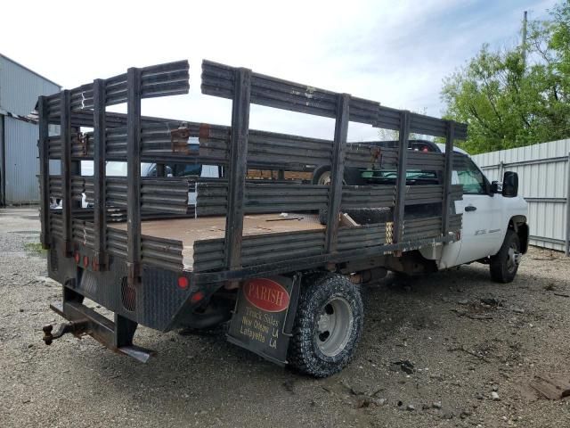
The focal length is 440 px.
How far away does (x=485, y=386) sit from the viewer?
3525 millimetres

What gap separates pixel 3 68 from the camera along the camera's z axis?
2106 cm

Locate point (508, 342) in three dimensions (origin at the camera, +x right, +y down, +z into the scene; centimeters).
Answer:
(223, 128, 444)

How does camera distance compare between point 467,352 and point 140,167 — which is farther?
point 467,352

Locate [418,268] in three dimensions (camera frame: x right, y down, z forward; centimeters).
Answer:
(159, 65, 532)

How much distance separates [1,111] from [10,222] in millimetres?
9039

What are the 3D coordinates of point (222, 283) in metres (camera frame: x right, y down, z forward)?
(-0.39, 0.42, 2.74)

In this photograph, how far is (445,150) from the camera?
15.0ft

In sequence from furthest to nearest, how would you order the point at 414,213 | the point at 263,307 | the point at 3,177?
the point at 3,177
the point at 414,213
the point at 263,307

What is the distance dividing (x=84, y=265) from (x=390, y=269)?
3.28 meters

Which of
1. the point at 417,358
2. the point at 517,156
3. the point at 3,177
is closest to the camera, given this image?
the point at 417,358

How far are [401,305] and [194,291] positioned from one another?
12.0 ft

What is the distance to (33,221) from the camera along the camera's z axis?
14562 millimetres

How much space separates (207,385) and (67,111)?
2.33 metres

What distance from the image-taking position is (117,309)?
3.19 metres

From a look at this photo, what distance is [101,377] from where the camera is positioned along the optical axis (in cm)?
348

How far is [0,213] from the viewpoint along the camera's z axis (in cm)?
1731

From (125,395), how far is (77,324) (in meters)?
0.74

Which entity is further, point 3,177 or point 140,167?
point 3,177

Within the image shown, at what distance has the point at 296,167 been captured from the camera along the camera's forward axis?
19.4 ft

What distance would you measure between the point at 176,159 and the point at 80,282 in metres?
1.49

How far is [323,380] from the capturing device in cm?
351

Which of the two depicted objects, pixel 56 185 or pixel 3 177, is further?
pixel 3 177
